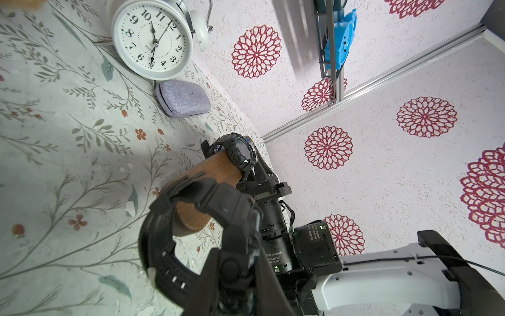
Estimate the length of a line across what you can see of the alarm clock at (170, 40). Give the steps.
Physical size ≈ 12.2 cm
Edge pixels: (112, 40), (208, 40)
Size in the image = 208 - 112 = 96 px
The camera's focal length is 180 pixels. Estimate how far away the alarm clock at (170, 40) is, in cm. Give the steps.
Depth = focal length · physical size / size in the image = 180 · 12.2 / 96 = 22.9 cm
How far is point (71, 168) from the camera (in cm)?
15.5
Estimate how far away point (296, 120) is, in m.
0.946
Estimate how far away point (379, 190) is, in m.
0.719
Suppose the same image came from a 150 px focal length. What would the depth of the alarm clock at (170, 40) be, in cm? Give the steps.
Depth = focal length · physical size / size in the image = 150 · 12.2 / 96 = 19.1 cm
